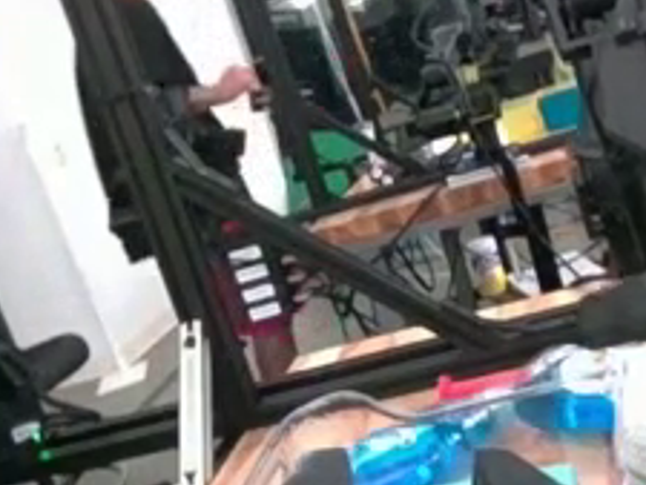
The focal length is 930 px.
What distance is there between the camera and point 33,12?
3.78 m

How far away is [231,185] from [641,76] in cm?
43.4

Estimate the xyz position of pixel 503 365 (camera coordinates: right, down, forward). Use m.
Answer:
(0.148, 0.101, 0.756)

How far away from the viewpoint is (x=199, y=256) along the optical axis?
0.81 meters

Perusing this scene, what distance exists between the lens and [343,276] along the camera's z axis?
0.81 m

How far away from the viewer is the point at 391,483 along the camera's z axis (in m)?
0.57

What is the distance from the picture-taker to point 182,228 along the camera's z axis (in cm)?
80.8

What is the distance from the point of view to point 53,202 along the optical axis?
3824 mm

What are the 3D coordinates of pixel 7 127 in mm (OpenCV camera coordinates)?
(-1249, -446, 3805)

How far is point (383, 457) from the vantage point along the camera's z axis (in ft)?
1.89

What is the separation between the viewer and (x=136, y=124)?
79.6cm

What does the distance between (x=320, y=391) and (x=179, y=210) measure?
197 mm

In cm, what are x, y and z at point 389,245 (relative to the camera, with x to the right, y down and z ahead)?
(13.2, 0.9, 188.0)

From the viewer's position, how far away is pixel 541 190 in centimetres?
177.3
